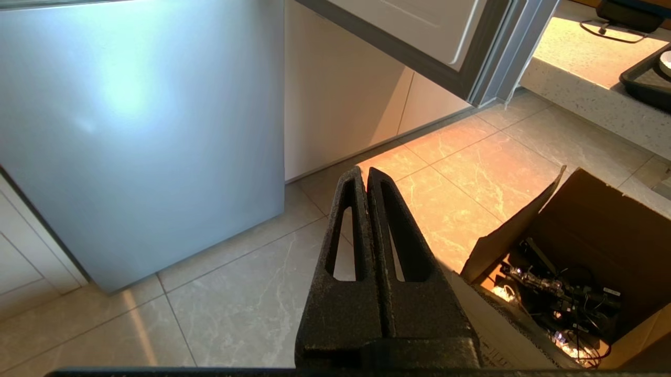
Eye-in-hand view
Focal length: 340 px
Is the spot at (266, 199) set back farther from the camera than the stone ledge near (587, 84)?
yes
how far away is the spot at (459, 118) from the camera in this shot
Report lengths in cm.
The z-distance from the camera to the spot at (459, 118) is 182.4 centimetres.
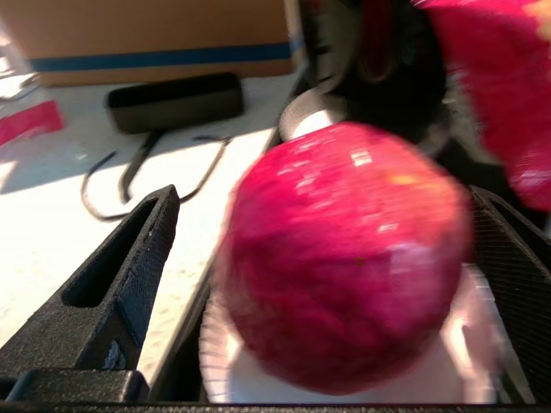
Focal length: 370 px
Is the spot at (278, 111) set back farther from the camera than the spot at (528, 111)?
yes
how far away is the spot at (365, 49) from the camera in this shot
Report lengths in cm.
The z-distance from the camera to the spot at (365, 49) is 22.1 centimetres.
